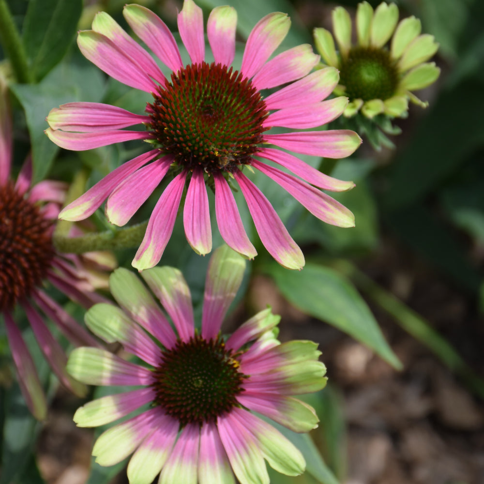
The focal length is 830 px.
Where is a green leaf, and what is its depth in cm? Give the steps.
Location: (333, 304)
Edges: (272, 264), (400, 363)
Size in pixels = √((400 − 272)² + (363 − 264)²) = 162 px
True size ≈ 5.6 cm
Depth = focal length × true size ÷ size in pixels = 830 × 5.6 ÷ 162 = 28.7 cm
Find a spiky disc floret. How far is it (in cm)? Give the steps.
Location: (208, 118)
Edges: (148, 104), (262, 132)
Size in pixels = √((262 − 148)² + (132 − 104)²) = 117 px
True size ≈ 3.1 cm
Depth = focal length × true size ÷ size in pixels = 830 × 3.1 ÷ 117 = 22.0 cm
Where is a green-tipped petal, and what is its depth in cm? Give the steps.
Location: (342, 29)
Edges: (339, 7), (345, 55)
Size in pixels = √((345 − 339)² + (55 − 7)²) = 48 px
True size ≈ 1.4 cm
Depth = focal length × true size ÷ size in pixels = 830 × 1.4 ÷ 48 = 24.2 cm
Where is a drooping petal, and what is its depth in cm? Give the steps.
Location: (25, 370)
Edges: (6, 312), (42, 419)
Size in pixels = √((42 − 6)² + (419 − 312)²) = 113 px
True size ≈ 3.4 cm
Depth = focal length × true size ÷ size in pixels = 830 × 3.4 ÷ 113 = 25.0 cm
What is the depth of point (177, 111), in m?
0.215
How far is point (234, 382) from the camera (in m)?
0.228
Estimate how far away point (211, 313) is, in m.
0.235
